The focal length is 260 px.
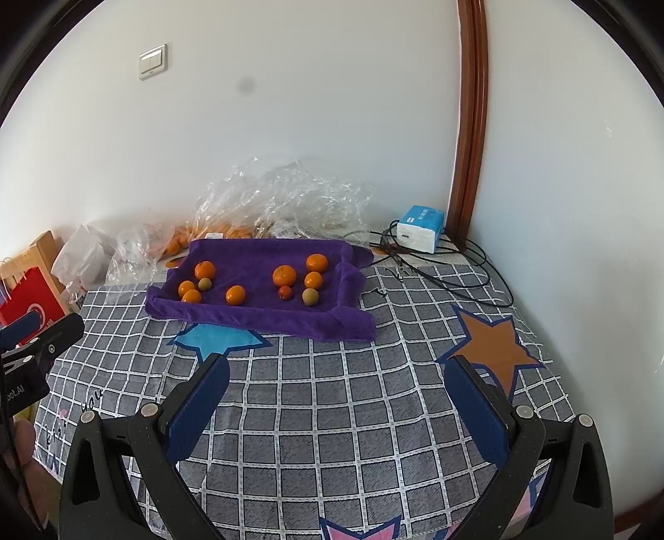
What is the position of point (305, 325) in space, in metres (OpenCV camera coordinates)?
(-0.044, 0.060, 0.354)

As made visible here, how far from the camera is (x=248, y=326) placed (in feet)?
1.195

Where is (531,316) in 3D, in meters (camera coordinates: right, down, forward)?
(0.403, 0.070, 0.414)

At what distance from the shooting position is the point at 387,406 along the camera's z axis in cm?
26.9

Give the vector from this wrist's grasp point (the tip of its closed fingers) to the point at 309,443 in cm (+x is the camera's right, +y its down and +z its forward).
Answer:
(-3.1, 13.6, 10.5)

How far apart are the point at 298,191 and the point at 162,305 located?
377 mm

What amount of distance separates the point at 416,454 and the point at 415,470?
0.020m

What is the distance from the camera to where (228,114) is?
1.535ft

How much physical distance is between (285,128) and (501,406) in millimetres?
626

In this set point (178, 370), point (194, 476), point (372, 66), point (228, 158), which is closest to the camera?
point (194, 476)

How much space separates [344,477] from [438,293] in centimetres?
33.8

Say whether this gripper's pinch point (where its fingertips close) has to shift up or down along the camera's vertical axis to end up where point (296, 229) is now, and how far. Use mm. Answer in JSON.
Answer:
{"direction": "up", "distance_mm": 151}

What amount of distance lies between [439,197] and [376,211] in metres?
0.189

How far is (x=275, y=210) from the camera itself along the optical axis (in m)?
0.567

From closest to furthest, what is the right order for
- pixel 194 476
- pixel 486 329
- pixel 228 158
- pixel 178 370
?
pixel 194 476
pixel 178 370
pixel 486 329
pixel 228 158

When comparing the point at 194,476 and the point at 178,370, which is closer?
the point at 194,476

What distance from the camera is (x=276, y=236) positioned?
53.3 cm

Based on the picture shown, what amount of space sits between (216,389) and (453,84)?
0.747 meters

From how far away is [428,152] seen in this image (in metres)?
0.573

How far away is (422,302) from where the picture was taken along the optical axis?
41.3 cm

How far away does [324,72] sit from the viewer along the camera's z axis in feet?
1.433

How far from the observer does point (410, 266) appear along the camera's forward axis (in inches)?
19.57

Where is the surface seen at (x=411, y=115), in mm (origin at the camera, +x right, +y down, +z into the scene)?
(183, -412, 513)

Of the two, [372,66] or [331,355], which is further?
[372,66]

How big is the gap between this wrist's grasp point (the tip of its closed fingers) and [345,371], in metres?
0.201

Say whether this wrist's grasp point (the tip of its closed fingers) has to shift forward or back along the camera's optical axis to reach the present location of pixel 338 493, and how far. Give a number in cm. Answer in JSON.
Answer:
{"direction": "forward", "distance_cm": 6.5}

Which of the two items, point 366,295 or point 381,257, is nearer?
point 366,295
